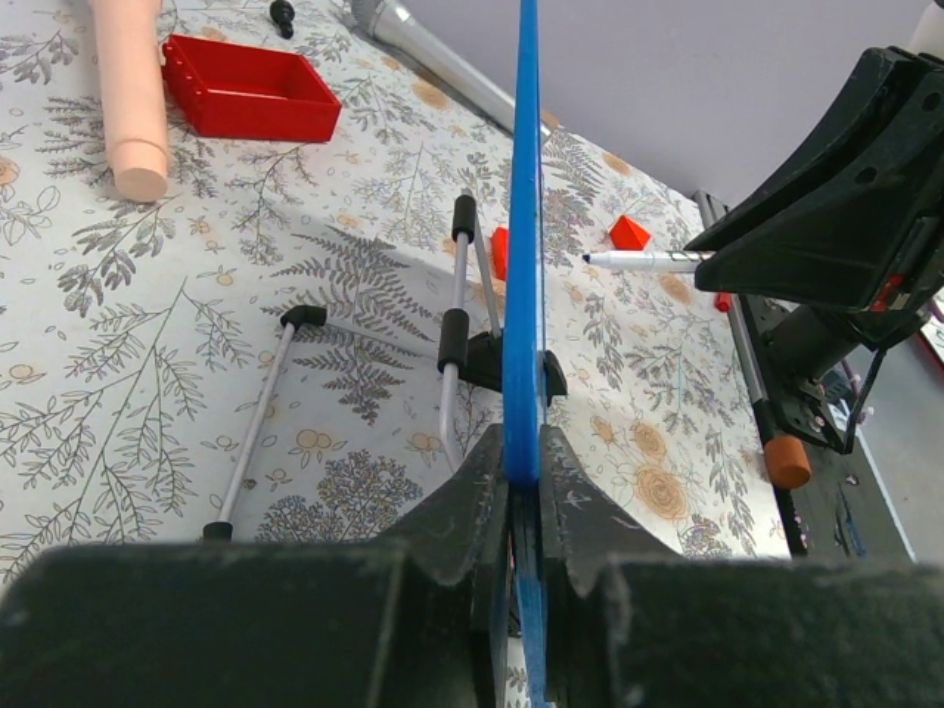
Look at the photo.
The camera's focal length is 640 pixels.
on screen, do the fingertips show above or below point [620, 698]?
Above.
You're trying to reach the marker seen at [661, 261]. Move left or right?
Right.
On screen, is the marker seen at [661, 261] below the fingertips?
No.
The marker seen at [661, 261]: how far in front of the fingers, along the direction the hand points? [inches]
Roughly 5.2 inches.
